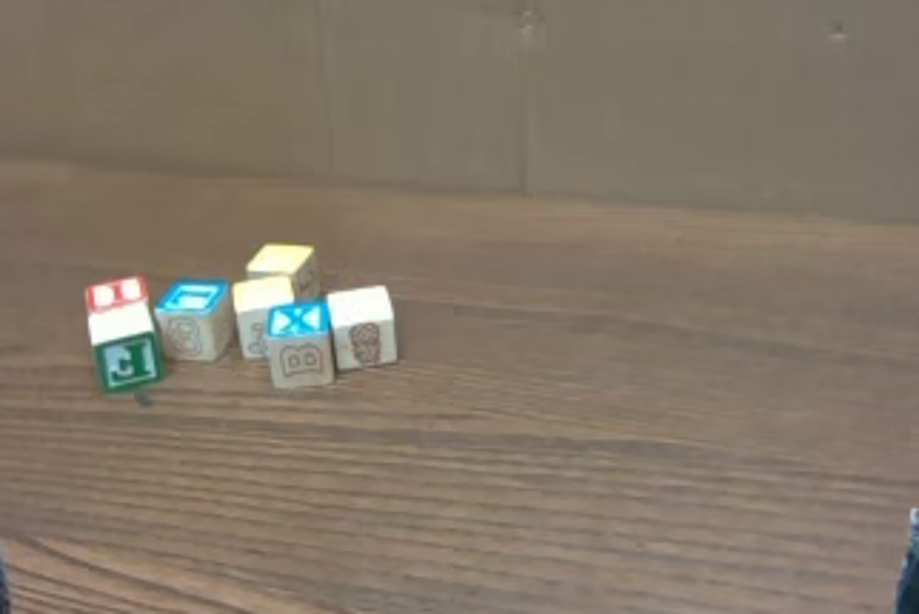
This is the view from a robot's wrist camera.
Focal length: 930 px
the blue-sided lion block seen at (298, 329) offset left or right: 0.073 m left
the blue-sided lion block seen at (298, 329) depth (from camera): 0.449 m
